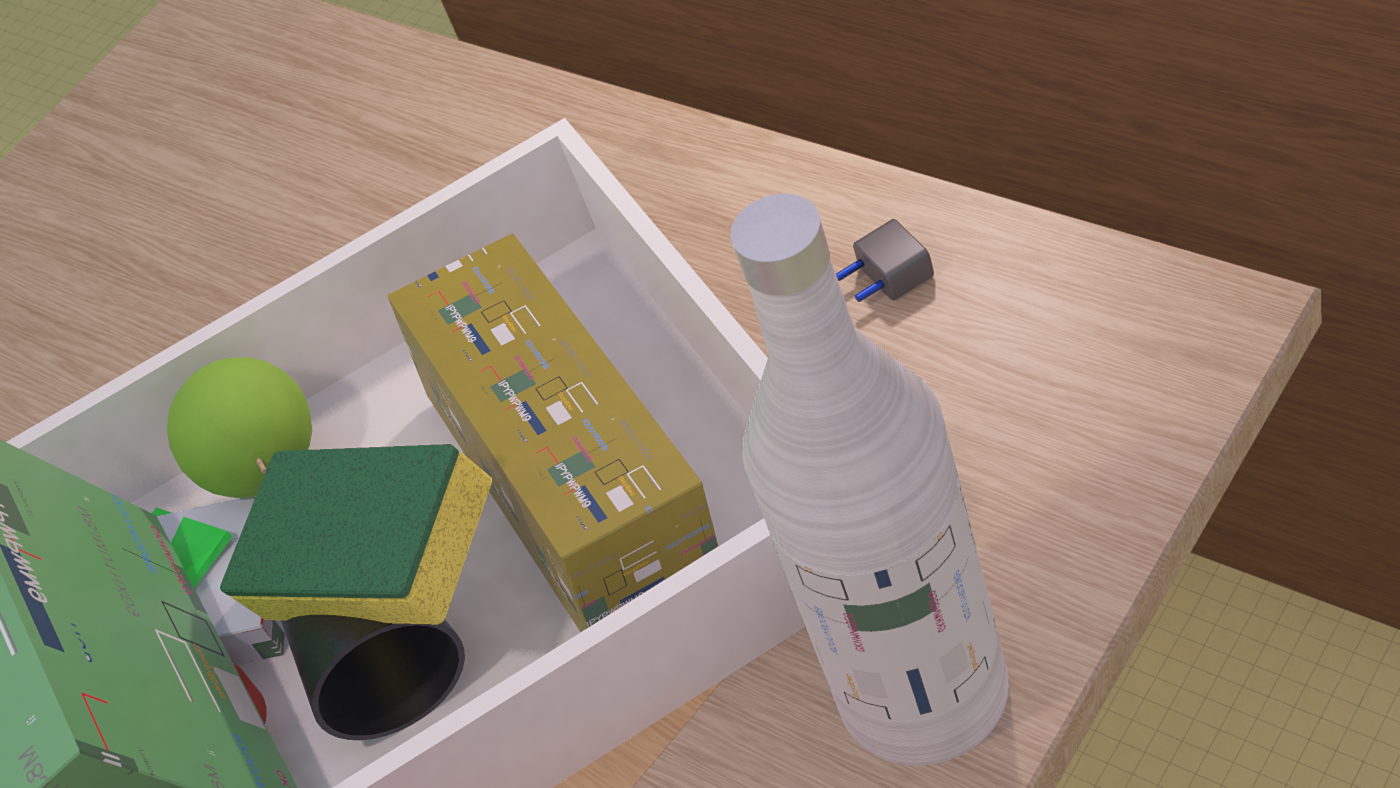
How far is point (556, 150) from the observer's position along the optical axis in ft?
3.500

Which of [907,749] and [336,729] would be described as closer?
[907,749]

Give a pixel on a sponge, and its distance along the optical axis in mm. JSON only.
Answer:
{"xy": [358, 533], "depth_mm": 886}

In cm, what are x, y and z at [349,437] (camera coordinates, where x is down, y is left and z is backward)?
(2.3, 18.4, -106.4)

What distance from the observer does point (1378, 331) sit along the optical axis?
4.157 ft

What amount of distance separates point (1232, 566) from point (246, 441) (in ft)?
2.885

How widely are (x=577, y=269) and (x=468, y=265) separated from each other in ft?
0.339

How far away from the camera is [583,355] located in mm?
954

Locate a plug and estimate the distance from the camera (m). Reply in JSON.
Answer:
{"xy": [890, 261], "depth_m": 1.023}

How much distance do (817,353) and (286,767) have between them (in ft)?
1.177

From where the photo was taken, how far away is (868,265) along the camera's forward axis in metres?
1.035

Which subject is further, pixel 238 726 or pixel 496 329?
pixel 496 329

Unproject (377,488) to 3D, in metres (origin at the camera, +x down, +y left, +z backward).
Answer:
(0.042, 0.142, -0.895)

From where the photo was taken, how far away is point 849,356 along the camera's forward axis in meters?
0.701

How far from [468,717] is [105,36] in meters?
1.754

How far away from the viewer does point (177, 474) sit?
42.39 inches

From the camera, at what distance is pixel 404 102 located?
1228 mm

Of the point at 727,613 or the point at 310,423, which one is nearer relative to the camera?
the point at 727,613

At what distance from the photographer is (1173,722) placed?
59.63 inches
